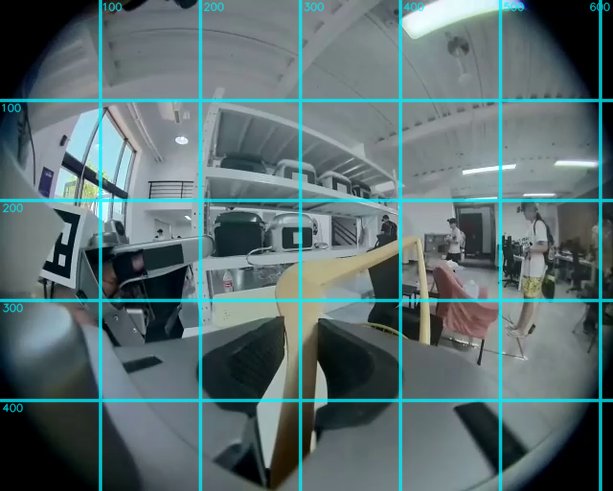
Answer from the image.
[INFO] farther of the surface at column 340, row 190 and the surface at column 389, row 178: The surface at column 389, row 178.
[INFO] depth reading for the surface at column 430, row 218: 148.2 inches.
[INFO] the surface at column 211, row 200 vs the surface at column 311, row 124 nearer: The surface at column 211, row 200.
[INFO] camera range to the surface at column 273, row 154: 43.8 inches.
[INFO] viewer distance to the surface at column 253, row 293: 22.5 inches.
